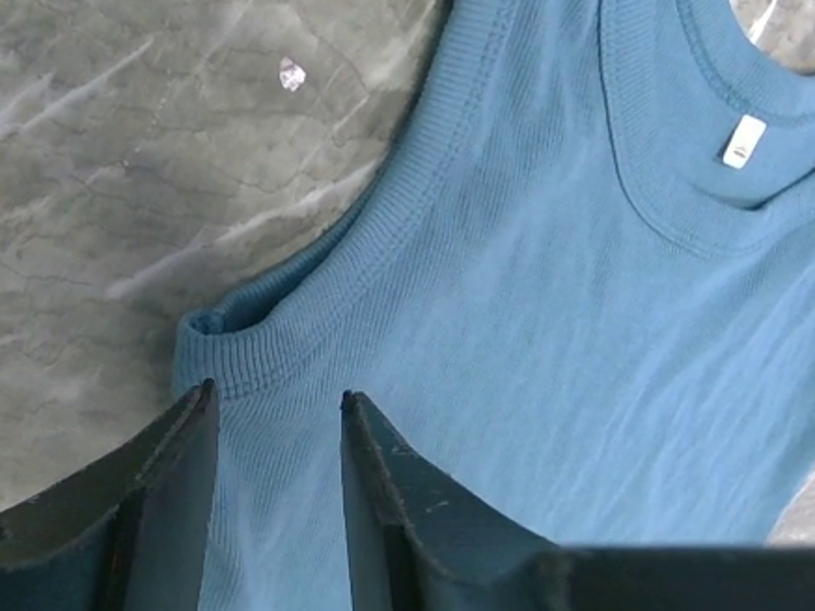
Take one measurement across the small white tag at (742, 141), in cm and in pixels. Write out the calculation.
Actual size ≈ 1.8 cm
Edges: (730, 166), (756, 117)
Apparent size = √((756 - 730)² + (166 - 117)²) = 55 px
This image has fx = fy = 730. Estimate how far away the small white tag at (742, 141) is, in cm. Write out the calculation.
Depth = focal length · actual size / apparent size = 730 · 1.8 / 55 = 23.9 cm
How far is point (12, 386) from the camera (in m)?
0.169
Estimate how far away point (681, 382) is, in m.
0.299
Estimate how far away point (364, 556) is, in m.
0.099
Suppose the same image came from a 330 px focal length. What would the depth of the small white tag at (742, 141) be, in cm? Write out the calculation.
Depth = focal length · actual size / apparent size = 330 · 1.8 / 55 = 10.8 cm
